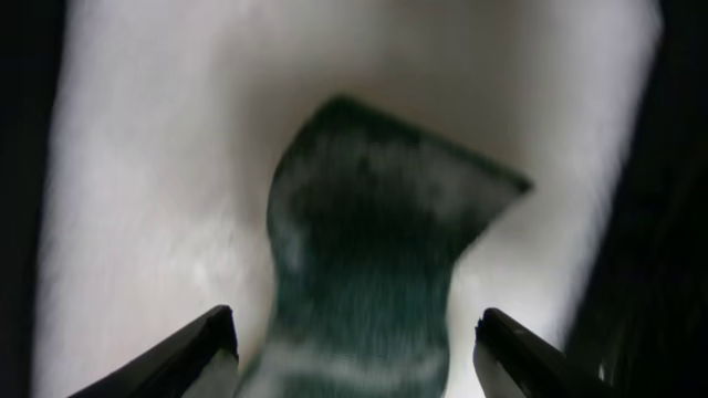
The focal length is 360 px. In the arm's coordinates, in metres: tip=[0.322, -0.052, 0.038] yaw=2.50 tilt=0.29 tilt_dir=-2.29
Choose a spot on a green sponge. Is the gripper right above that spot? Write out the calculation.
Green sponge: pixel (365, 254)
Going straight down, the gripper lands at: (352, 297)
Offset right in the image ≈ 0.003 m
Offset up in the image ≈ 0.014 m
Image right, in the arm's axes = (cos(yaw), sin(yaw)) = (cos(2.50), sin(2.50)) = (-0.801, 0.598)
Image up, in the arm's axes = (-sin(yaw), cos(yaw)) = (-0.598, -0.801)
Move = offset right * image right + offset up * image up = 0.003 * (-0.801, 0.598) + 0.014 * (-0.598, -0.801) = (-0.011, -0.009) m
New position = tip + move = (0.322, -0.052) + (-0.011, -0.009) = (0.311, -0.061) m
Distance to move = sqrt((-0.011)^2 + (-0.009)^2) = 0.014 m
Lined up (within 0.02 m)? 0.014 < 0.02, so yes
